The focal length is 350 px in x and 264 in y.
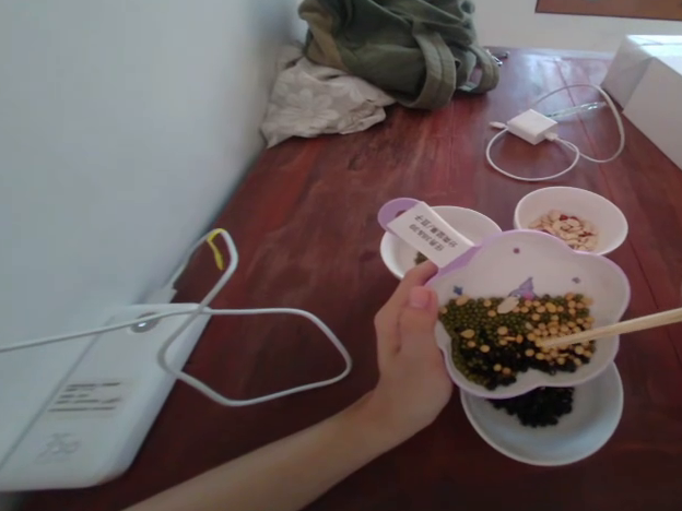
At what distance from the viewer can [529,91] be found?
524mm

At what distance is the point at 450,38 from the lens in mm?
508

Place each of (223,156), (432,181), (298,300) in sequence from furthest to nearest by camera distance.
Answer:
(223,156), (432,181), (298,300)

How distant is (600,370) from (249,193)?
0.457 metres

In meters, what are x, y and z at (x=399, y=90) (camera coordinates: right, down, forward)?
(0.080, -0.354, 0.528)

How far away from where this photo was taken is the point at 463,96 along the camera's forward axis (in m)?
0.551

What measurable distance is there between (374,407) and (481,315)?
10.0 centimetres

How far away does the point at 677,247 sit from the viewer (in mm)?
305

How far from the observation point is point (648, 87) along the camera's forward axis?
14.17 inches

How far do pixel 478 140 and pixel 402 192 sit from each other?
174 millimetres

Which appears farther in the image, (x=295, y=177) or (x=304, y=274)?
(x=295, y=177)

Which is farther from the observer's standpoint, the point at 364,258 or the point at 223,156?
the point at 223,156

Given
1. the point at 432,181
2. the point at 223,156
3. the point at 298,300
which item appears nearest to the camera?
the point at 298,300

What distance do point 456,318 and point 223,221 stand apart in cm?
33.0

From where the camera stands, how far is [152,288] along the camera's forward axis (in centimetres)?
42.8

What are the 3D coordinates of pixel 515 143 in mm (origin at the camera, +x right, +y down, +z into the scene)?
(246, -220, 450)

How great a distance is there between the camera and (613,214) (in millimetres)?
293

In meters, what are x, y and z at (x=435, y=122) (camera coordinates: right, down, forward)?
(0.137, -0.283, 0.518)

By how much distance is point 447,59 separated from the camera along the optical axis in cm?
46.5

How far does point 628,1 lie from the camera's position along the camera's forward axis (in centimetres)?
97.7

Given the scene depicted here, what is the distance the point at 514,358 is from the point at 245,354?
0.239 metres

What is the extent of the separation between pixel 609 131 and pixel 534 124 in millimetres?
154
